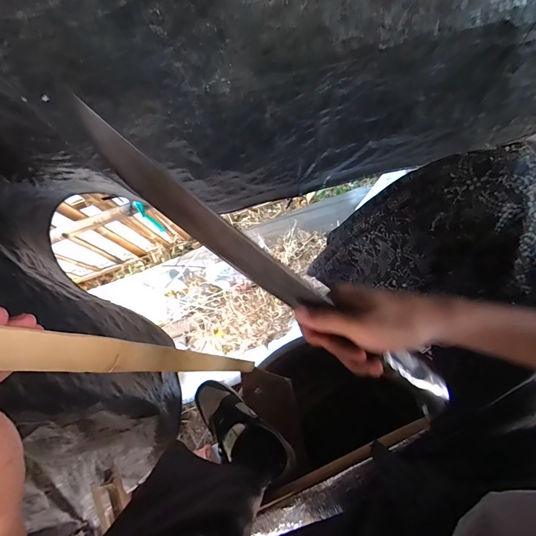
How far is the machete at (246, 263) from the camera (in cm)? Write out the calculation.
Endpoints: (83, 124), (447, 403)
Actual size ~ 38.1 cm
Apparent size = sqrt((447 - 83)**2 + (403 - 124)**2) = 459 px
Focal length ~ 310 px
Depth = focal length * actual size / apparent size = 310 * 38.1 / 459 = 25.7 cm
